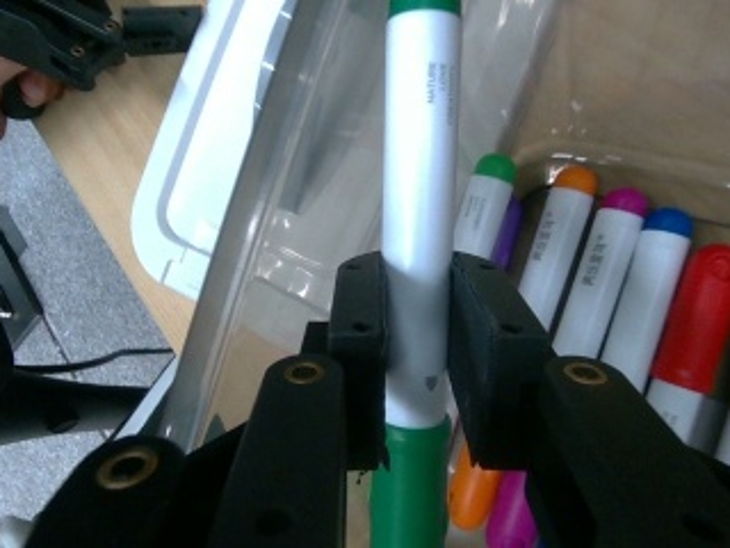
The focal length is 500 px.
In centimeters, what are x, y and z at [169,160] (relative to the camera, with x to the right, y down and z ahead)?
(-10.2, -5.9, 25.8)

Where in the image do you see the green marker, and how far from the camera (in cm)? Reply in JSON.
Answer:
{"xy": [420, 195], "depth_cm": 9.4}

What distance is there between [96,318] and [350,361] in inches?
47.95

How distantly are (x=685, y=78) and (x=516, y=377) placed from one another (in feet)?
0.552

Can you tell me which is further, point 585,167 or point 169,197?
point 169,197

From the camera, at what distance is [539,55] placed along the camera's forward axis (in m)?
0.200

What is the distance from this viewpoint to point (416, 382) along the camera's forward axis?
97mm

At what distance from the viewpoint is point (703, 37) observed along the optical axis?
0.181 meters

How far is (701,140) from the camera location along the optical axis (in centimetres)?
17.7

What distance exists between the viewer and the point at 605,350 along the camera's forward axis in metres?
0.166

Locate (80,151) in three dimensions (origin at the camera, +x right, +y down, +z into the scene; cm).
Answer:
(-17.1, -7.3, 29.7)

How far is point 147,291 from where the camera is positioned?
26.5 cm

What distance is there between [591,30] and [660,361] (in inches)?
5.13

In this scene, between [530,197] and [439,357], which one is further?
[530,197]

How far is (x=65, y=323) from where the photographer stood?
1.163m

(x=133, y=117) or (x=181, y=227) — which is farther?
(x=133, y=117)

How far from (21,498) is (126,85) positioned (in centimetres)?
125.9

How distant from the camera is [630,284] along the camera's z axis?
16.5cm
